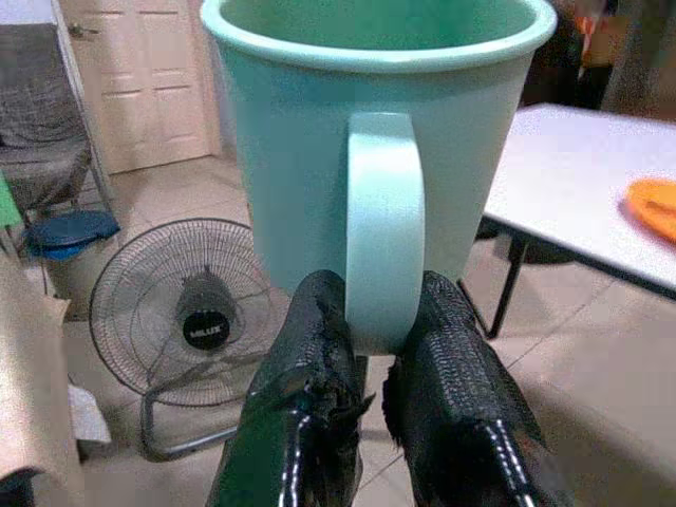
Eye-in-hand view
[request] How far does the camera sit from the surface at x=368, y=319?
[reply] 0.072 meters
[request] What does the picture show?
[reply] A black two-fingered gripper holds a mint-green mug by its handle in a tiled room with a floor fan, a white table, a chair and a door.
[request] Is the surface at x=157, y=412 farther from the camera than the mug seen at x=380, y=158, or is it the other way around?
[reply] The surface at x=157, y=412
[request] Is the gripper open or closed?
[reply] Closed on an object
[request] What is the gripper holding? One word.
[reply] Mug
